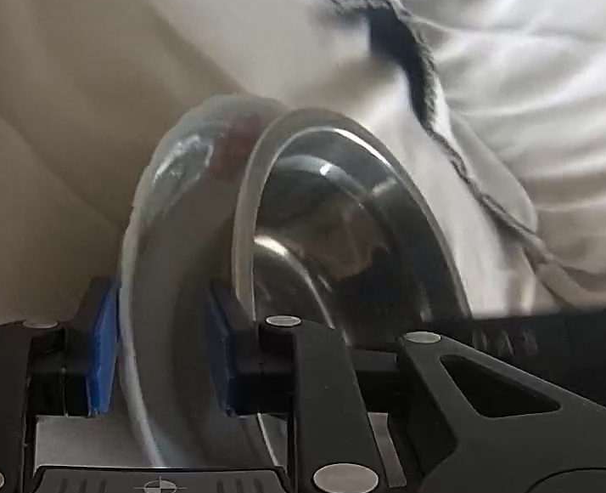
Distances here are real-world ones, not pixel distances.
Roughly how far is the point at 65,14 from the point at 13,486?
0.694ft

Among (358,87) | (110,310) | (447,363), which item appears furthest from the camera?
(358,87)

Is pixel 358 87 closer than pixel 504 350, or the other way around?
pixel 504 350

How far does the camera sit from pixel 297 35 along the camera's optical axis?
0.382 m

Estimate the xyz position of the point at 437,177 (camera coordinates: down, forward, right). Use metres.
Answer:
(-0.056, 0.535, 0.116)

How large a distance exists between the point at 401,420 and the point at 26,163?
0.501ft

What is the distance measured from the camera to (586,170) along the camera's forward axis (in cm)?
75.3

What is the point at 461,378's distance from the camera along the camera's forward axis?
96 mm

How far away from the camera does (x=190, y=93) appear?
0.271 metres

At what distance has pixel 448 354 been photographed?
9.8cm

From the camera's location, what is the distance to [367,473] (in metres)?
0.070

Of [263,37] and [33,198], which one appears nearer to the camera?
[33,198]

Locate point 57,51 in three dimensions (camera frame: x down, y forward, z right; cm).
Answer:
(-7.2, 21.6, -9.1)

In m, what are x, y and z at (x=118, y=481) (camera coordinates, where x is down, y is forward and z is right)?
(0.026, 0.064, -0.019)

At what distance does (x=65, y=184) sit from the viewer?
20.3 centimetres

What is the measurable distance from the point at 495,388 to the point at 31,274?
0.476 ft

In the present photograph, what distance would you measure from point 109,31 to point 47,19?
0.030 m

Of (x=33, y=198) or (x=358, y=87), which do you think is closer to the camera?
(x=33, y=198)

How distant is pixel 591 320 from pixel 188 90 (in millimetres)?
190

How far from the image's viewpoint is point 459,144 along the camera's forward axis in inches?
27.04

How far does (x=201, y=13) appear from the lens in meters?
0.302

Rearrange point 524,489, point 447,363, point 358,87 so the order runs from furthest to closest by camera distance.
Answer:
point 358,87
point 447,363
point 524,489

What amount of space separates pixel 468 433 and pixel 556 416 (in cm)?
1.4
